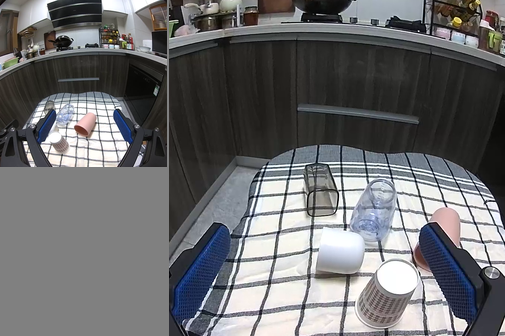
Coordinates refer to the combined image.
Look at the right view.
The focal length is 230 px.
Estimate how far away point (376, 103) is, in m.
1.038
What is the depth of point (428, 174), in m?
0.562
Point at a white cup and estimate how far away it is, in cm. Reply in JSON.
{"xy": [340, 251], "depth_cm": 30.0}
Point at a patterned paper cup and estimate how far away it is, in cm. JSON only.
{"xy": [386, 295], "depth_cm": 21.7}
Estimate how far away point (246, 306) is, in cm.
26.7
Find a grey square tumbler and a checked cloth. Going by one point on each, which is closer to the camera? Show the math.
Grey square tumbler: pixel (320, 189), depth ≈ 40.2 cm
Checked cloth: pixel (289, 328), depth ≈ 24.6 cm
Comparison: 24.6 < 40.2
Closer: checked cloth
